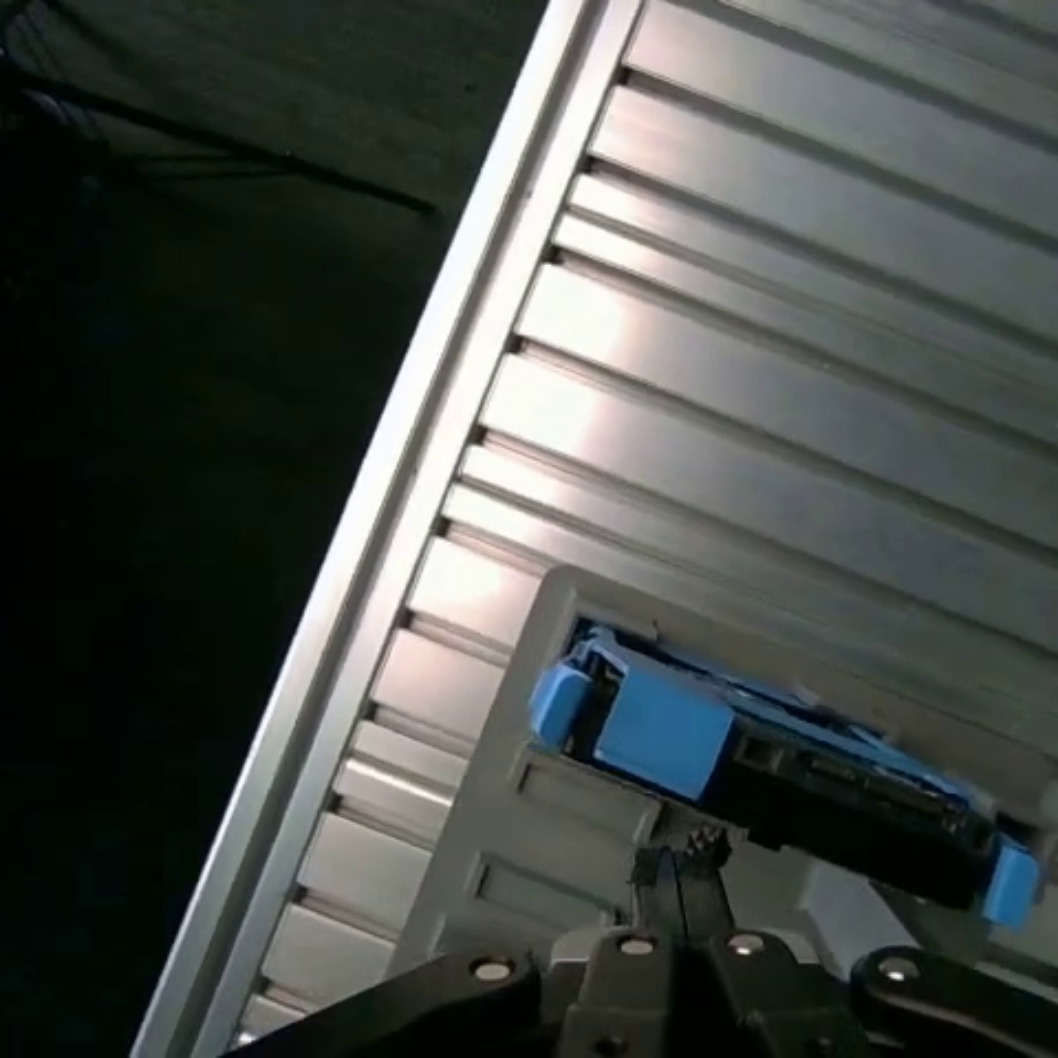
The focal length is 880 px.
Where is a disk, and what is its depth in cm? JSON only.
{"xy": [779, 761], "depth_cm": 19.7}
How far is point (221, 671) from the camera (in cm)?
113.8
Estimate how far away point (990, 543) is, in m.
0.352
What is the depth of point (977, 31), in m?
0.353
